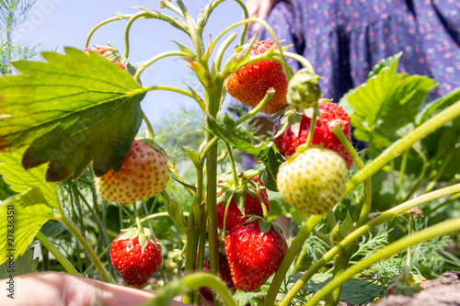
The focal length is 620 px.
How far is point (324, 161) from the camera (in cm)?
22.6
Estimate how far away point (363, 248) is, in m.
0.398
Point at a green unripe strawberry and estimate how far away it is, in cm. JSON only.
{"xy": [135, 175], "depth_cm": 24.9}
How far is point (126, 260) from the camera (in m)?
0.313
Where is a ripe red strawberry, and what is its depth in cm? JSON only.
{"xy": [320, 130], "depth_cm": 26.5}
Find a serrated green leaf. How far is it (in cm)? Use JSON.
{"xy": [246, 143], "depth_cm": 26.0}
